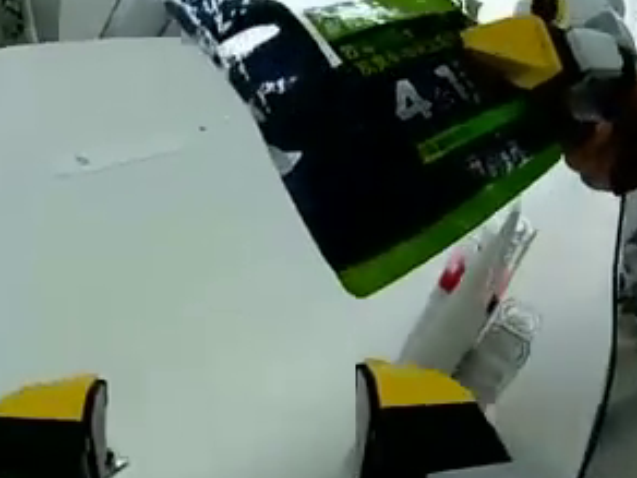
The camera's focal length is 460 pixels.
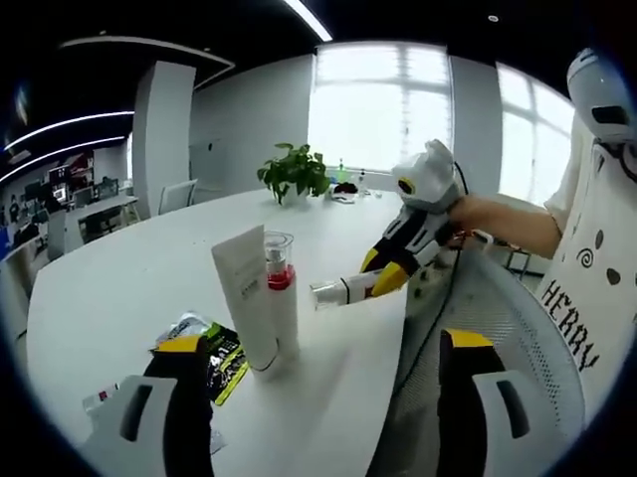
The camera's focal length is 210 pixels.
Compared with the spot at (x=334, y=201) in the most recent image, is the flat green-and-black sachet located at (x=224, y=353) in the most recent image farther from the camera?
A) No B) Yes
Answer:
A)
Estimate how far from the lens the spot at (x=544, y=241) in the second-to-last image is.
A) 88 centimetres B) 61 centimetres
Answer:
B)
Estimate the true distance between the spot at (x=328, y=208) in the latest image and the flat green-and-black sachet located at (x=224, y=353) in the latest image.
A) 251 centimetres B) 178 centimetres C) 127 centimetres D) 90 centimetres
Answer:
D)
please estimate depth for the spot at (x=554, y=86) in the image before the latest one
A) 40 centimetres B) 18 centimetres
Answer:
B)
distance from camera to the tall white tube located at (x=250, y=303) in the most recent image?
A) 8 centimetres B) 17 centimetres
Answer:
B)
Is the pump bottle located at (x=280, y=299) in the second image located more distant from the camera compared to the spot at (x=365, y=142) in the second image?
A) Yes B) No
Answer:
B)
